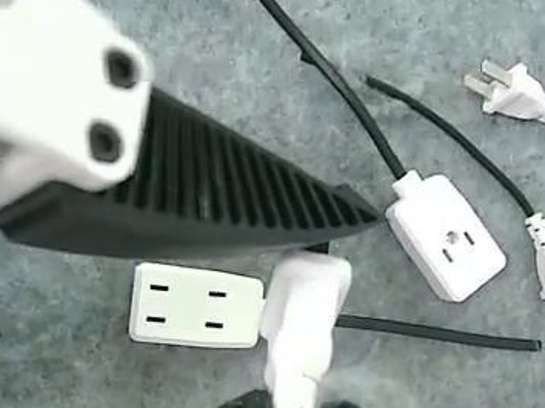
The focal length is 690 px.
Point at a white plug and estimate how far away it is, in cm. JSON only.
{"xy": [439, 230], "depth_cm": 29.0}
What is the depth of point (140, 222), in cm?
9.5
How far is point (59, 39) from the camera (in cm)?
7.7
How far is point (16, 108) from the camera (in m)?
0.073
